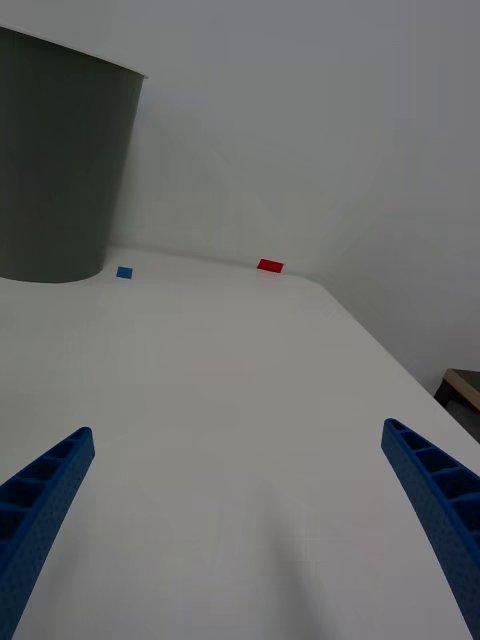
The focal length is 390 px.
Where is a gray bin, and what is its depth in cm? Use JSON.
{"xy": [65, 134], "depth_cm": 36.1}
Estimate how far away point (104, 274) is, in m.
0.495
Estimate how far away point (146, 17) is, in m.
0.462
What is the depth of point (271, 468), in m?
0.275
